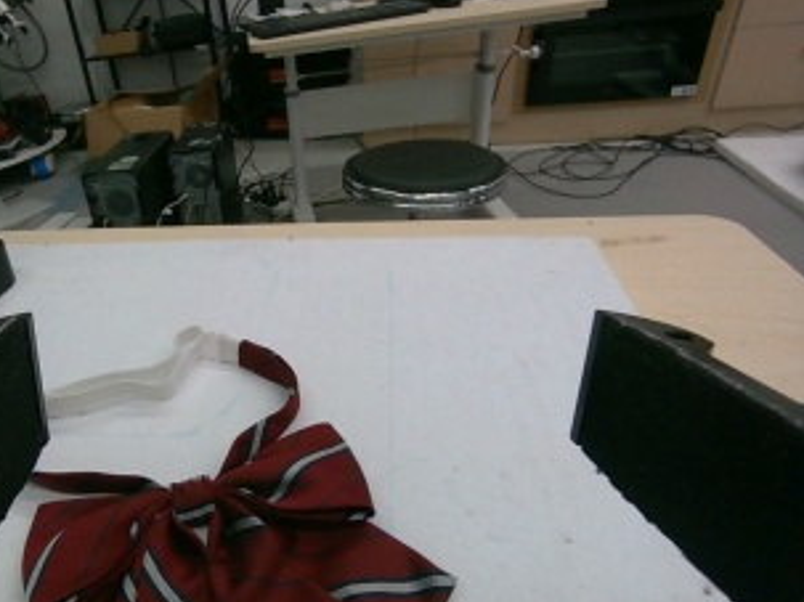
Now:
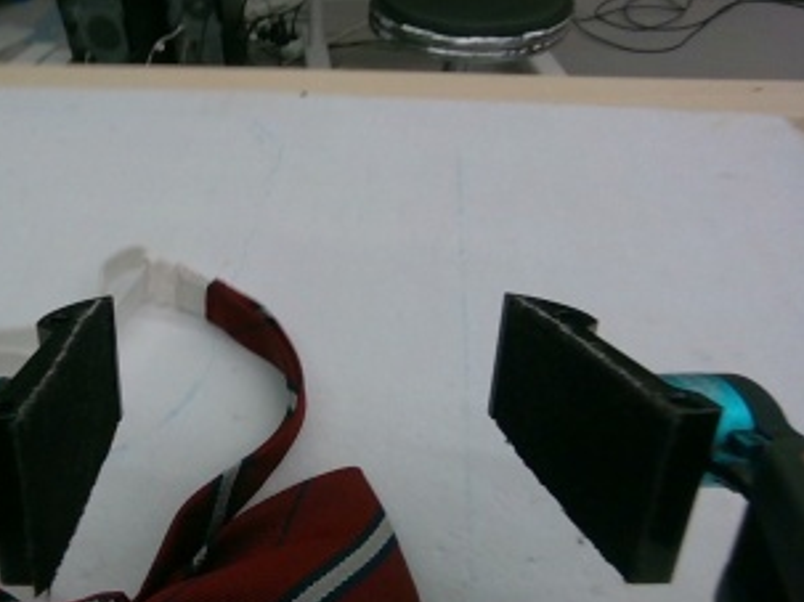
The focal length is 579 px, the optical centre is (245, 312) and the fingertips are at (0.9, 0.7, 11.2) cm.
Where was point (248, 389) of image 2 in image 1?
[266, 398]
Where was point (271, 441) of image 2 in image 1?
[282, 410]
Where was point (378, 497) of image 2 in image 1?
[340, 434]
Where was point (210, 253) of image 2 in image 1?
[238, 330]
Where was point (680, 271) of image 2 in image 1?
[516, 324]
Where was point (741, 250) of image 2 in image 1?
[553, 311]
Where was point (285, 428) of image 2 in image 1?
[289, 404]
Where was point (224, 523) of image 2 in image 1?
[260, 449]
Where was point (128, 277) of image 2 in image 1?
[190, 344]
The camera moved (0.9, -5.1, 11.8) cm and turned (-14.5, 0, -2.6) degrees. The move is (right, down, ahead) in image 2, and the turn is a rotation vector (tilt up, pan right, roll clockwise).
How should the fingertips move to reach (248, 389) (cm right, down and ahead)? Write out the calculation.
Same point in image 1: (266, 398)
Lens distortion: small
Without the rotation = (266, 398) rotated by (14.5, 0, 2.6) degrees = (265, 252)
Parallax in y = 252 - 389 = -137 px
Pixels from centre = 252 - 312 = -60 px
Depth = (focal length · move down - pixels from centre · move ahead) / parallax = (579 · (-5.1) - (-60) · 11.8) / (-137) = (-2952.9 - (-708)) / (-137) = -2244.9 / (-137) = 16.4 cm
Right of the camera = (x - centre x) · depth / focal length = (248 - 245) · 16.4 / 579 = 0.1 cm
Down from the camera = (y - centre y) · depth / focal length = (389 - 312) · 16.4 / 579 = 2.2 cm
From the fingertips = (right, down, depth) - fingertips = (0.1, 2.2, 16.4) - (0.9, 0.7, 11.2) = (-0.8, 1.5, 5.2) cm
Between the fingers? no
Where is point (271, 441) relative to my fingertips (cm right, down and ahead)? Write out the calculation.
Same point in image 1: (282, 410)
Lens distortion: small
Without the rotation = (282, 410) rotated by (14.5, 0, 2.6) degrees = (280, 264)
Parallax in y = 264 - 441 = -177 px
Pixels from centre = 264 - 312 = -48 px
Depth = (focal length · move down - pixels from centre · move ahead) / parallax = (579 · (-5.1) - (-48) · 11.8) / (-177) = (-2952.9 - (-566.4)) / (-177) = -2386.5 / (-177) = 13.5 cm
Right of the camera = (x - centre x) · depth / focal length = (271 - 245) · 13.5 / 579 = 0.6 cm
Down from the camera = (y - centre y) · depth / focal length = (441 - 312) · 13.5 / 579 = 3.0 cm
From the fingertips = (right, down, depth) - fingertips = (0.6, 3.0, 13.5) - (0.9, 0.7, 11.2) = (-0.3, 2.3, 2.3) cm
Between the fingers? no
